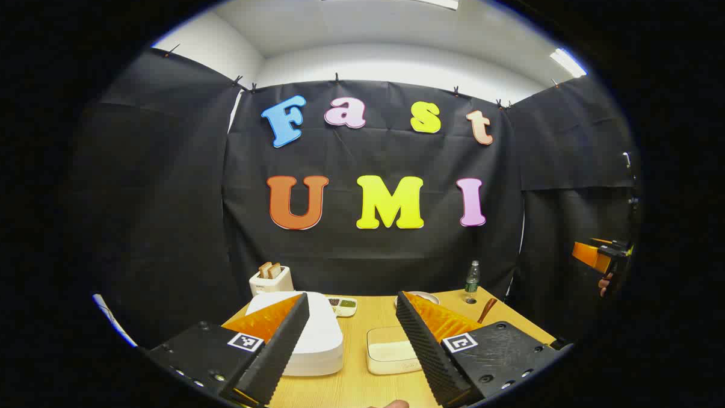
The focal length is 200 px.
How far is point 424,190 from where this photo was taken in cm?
91.2

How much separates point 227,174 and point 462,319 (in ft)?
3.552

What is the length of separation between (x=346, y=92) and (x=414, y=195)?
759mm

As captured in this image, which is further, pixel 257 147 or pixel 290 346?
pixel 257 147

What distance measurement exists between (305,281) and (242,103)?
1221 millimetres

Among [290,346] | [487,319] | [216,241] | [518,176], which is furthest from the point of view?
[518,176]

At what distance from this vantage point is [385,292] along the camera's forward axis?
2.864 feet

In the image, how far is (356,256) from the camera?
2.897 feet

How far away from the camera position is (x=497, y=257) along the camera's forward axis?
85.3 centimetres

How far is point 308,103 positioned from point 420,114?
0.622m

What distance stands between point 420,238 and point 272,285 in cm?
69.9

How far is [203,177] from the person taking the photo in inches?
26.22

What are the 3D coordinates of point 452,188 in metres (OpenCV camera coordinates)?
(0.457, -0.096, 0.903)

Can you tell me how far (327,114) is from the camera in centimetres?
91.6

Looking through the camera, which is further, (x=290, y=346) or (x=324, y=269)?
(x=324, y=269)

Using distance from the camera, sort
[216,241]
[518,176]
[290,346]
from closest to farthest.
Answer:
[290,346] → [216,241] → [518,176]

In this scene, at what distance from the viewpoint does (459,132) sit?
896 millimetres

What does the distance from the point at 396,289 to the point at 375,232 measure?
359mm

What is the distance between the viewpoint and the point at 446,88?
0.909m

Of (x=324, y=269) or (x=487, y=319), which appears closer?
(x=487, y=319)

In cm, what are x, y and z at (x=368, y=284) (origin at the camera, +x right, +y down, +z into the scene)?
(3.0, 45.0, 87.3)

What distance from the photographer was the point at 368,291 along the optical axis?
87.0 cm

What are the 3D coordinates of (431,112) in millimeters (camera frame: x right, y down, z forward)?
(380, -579, 909)
